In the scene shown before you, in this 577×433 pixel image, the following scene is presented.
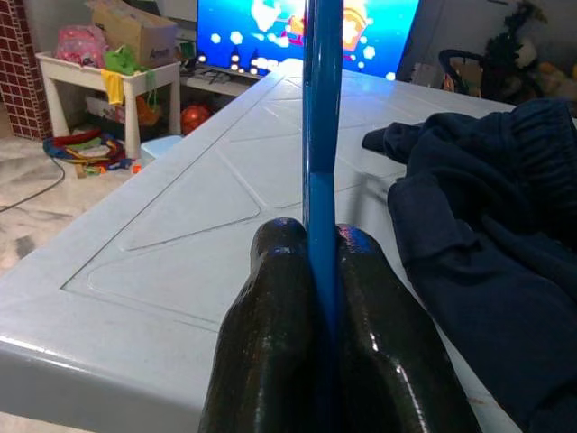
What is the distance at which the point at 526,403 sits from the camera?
14.3cm

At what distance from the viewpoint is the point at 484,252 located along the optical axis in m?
0.194

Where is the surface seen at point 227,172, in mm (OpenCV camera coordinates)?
(-50, -33, 284)

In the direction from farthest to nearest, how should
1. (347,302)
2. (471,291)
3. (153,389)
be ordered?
(471,291) > (153,389) > (347,302)

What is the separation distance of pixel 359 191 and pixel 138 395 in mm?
225

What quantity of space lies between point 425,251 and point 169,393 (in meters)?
0.140

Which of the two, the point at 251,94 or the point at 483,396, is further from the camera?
the point at 251,94

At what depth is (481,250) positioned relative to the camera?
0.195 m

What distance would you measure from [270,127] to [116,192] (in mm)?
205

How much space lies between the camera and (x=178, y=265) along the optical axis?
0.604 feet

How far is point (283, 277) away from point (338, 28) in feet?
0.179

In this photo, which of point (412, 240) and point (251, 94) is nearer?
point (412, 240)

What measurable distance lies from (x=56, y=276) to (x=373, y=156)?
302 mm

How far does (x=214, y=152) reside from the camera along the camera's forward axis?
0.312 metres

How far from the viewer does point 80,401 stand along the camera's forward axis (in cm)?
13.2

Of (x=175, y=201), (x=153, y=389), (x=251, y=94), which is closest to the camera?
(x=153, y=389)

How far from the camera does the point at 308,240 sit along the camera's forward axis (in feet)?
0.262

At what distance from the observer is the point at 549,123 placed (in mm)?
242

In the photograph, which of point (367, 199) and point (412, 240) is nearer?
point (412, 240)

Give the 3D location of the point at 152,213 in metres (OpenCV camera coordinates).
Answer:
(-0.083, -0.001, 0.218)

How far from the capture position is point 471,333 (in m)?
0.168

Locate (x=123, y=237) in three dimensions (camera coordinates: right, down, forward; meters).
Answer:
(-0.090, 0.012, 0.194)

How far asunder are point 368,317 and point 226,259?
0.143m
